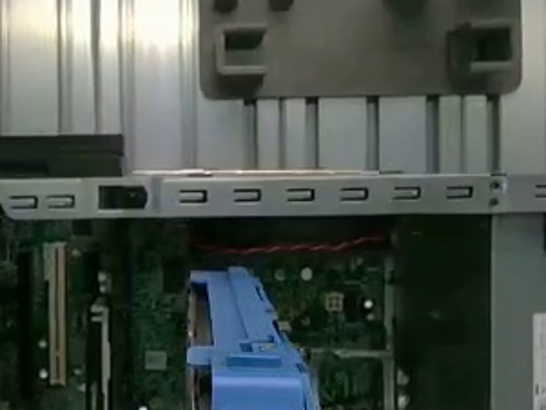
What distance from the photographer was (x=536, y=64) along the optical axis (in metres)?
0.49

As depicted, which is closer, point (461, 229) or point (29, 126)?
point (461, 229)

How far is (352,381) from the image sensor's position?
0.46 metres

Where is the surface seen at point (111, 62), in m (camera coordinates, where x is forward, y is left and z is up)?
(0.456, 0.105, 0.092)

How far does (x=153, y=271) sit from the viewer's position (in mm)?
447

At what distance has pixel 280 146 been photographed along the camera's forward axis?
47.1cm

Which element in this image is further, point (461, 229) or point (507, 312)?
point (461, 229)

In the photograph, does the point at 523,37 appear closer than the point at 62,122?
No

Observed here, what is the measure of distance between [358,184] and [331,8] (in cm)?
20.1

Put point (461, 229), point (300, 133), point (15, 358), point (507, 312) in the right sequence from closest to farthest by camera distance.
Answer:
point (507, 312) < point (461, 229) < point (15, 358) < point (300, 133)

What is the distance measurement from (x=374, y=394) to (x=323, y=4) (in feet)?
0.81

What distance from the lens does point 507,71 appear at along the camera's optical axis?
0.48 meters

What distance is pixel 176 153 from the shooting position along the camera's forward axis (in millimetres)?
463

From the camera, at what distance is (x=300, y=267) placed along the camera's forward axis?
1.497 feet

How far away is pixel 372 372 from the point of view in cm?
46.2

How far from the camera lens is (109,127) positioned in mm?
458

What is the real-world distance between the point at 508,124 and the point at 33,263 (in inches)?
12.54

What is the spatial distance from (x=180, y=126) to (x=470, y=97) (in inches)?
7.51

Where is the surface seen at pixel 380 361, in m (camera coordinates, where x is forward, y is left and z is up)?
(0.462, -0.066, -0.098)

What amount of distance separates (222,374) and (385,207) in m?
0.17

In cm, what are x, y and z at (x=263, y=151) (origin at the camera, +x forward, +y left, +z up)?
(47.0, 0.7, 3.5)

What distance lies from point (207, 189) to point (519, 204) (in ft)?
0.43

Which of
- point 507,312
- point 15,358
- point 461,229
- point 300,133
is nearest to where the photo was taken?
point 507,312
